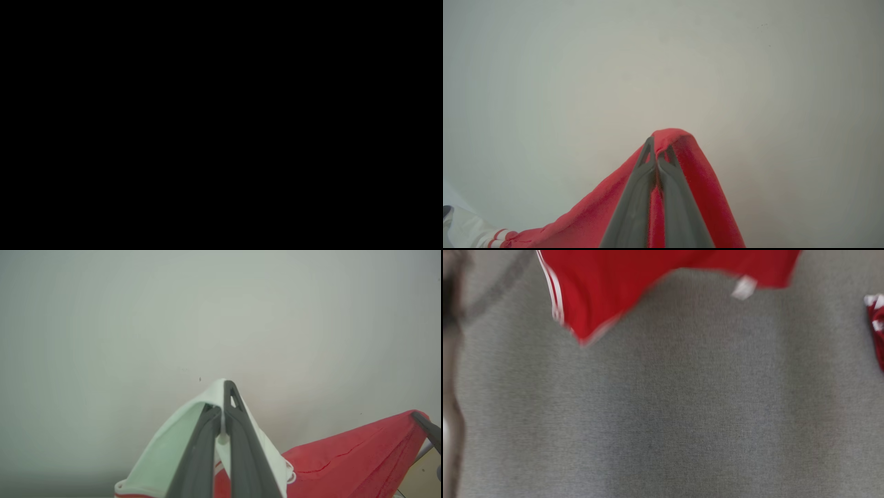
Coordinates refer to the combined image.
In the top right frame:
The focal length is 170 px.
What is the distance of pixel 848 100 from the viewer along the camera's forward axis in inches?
8.93

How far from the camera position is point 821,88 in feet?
0.796

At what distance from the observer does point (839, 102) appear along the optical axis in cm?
23.3

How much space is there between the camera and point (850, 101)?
0.225 m

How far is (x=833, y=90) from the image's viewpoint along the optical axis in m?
0.236

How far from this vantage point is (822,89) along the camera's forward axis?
0.242m

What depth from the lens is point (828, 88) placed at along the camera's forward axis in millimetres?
239

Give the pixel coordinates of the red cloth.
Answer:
[704, 193]

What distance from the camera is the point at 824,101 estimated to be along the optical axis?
0.244 metres
